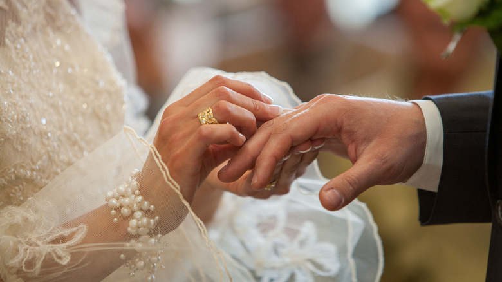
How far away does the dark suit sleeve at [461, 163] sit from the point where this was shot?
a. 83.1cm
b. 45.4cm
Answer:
b
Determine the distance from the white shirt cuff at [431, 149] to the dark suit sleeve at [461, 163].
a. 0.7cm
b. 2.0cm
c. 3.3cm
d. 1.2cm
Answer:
c
